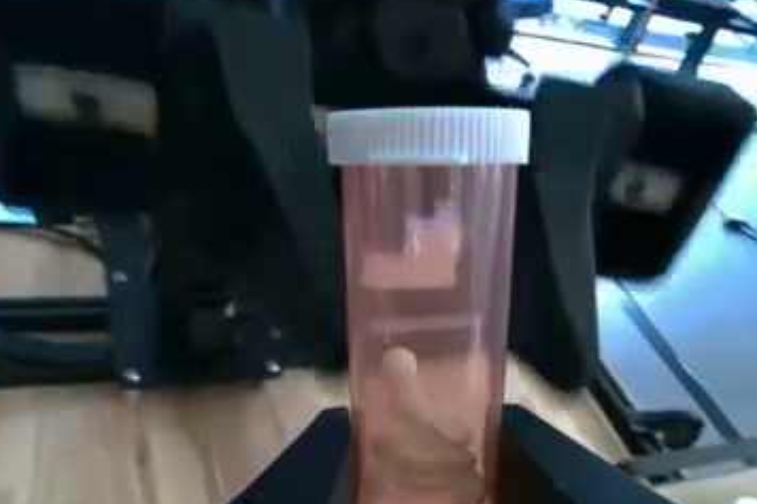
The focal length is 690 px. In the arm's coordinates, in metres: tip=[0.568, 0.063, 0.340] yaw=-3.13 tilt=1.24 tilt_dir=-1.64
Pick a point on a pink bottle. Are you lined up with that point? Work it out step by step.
Pink bottle: at (430, 158)
Where the gripper would land if lowered vertically: (427, 436)
Offset right in the picture ≈ -0.013 m
Offset up in the picture ≈ 0.005 m
Picture right, in the arm's axes = (cos(yaw), sin(yaw)) = (cos(-3.13), sin(-3.13)) = (-1.000, -0.012)
Picture up, in the arm's axes = (-sin(yaw), cos(yaw)) = (0.012, -1.000)
Move = offset right × picture right + offset up × picture up = -0.013 × (-1.000, -0.012) + 0.005 × (0.012, -1.000) = (0.013, -0.005) m
New position = tip + move = (0.568, 0.063) + (0.013, -0.005) = (0.581, 0.058) m
Distance to move = √(0.013² + (-0.005)²) = 0.014 m
Lined up (within 0.02 m)? 0.014 < 0.02, so yes
